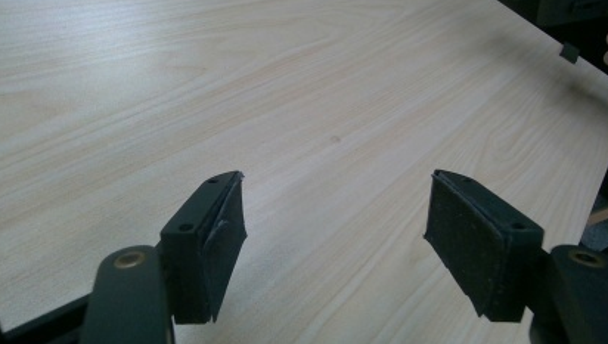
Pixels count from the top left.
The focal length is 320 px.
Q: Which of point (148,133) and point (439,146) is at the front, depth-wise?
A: point (148,133)
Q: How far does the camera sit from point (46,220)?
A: 0.13m
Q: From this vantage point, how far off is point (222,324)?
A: 0.13m
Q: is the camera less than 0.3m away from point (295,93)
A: yes
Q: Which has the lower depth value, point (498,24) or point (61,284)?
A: point (61,284)
